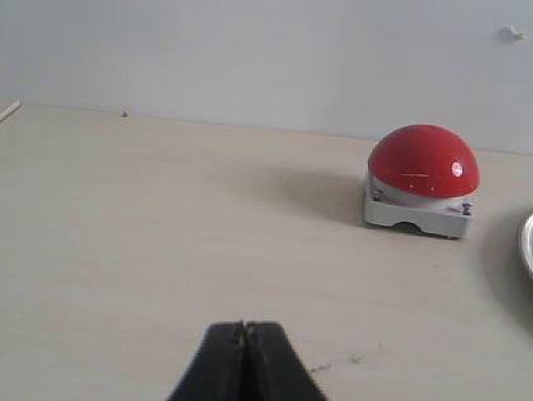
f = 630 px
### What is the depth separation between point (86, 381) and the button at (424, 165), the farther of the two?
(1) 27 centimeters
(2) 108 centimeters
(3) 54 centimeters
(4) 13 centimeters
(4) 13 centimeters

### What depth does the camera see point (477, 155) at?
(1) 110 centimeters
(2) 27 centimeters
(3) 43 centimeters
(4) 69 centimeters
(4) 69 centimeters

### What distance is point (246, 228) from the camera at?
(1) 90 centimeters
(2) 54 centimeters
(2) 54 centimeters

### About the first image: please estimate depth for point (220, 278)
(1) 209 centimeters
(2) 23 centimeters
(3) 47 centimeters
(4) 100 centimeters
(3) 47 centimeters

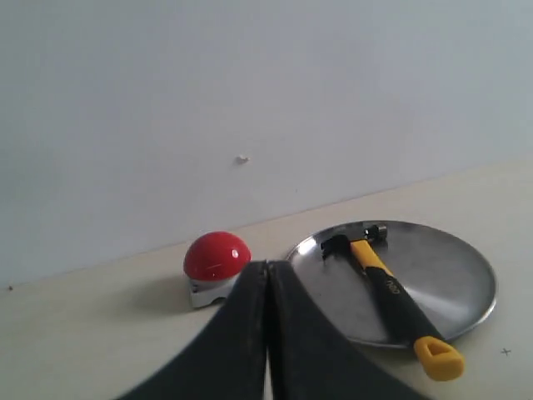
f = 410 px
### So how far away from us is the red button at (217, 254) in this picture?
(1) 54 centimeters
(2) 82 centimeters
(1) 54 centimeters

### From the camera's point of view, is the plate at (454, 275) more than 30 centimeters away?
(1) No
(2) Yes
(2) Yes

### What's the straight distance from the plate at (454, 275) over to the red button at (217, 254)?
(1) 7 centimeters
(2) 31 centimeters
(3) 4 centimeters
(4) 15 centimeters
(2) 31 centimeters

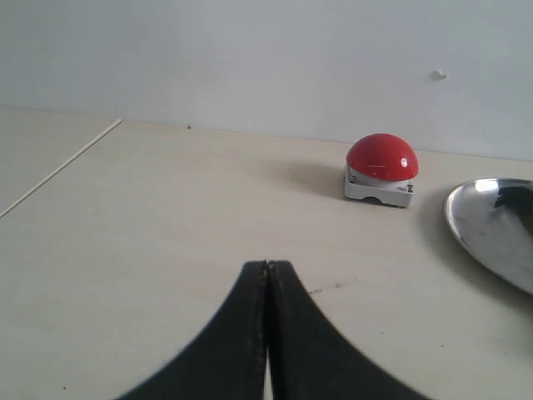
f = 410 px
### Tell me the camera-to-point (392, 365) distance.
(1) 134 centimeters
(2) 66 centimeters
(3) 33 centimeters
(3) 33 centimeters

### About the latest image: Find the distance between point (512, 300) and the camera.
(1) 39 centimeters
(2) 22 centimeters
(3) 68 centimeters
(1) 39 centimeters

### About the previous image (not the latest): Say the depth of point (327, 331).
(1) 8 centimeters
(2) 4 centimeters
(1) 8 centimeters

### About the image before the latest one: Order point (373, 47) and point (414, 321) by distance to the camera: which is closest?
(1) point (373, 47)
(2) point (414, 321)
(2) point (414, 321)

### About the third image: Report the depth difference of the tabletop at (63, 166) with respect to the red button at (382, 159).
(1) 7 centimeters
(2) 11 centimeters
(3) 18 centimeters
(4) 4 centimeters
(2) 11 centimeters

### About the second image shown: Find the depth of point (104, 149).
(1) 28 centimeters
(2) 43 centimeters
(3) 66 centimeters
(3) 66 centimeters

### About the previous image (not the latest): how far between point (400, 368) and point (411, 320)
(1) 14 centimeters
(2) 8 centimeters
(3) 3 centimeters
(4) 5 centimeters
(4) 5 centimeters

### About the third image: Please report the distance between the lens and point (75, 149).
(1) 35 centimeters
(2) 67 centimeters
(2) 67 centimeters

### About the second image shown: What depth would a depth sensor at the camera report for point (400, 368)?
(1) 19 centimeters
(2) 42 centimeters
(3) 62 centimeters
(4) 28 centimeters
(2) 42 centimeters

